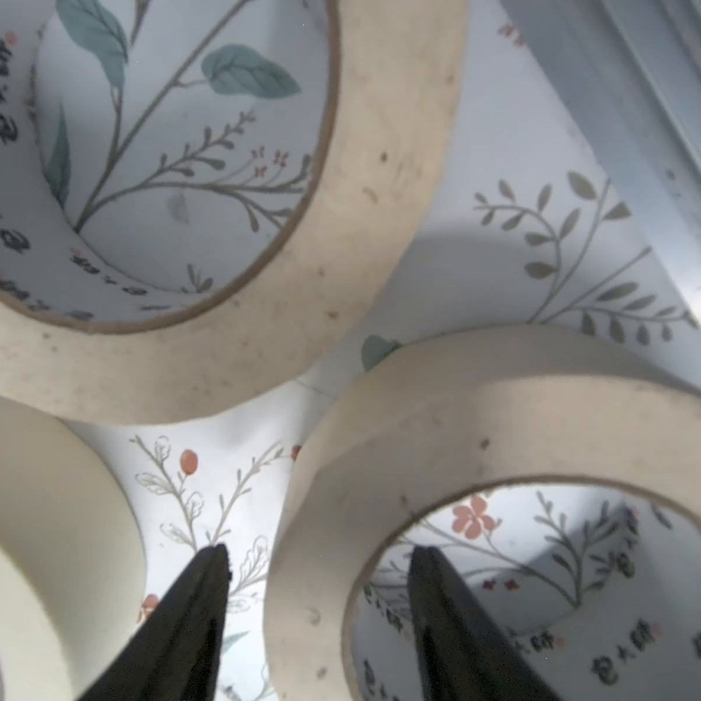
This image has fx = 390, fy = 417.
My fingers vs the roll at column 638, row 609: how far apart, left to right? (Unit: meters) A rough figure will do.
right 0.08 m
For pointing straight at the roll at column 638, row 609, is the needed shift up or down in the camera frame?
down
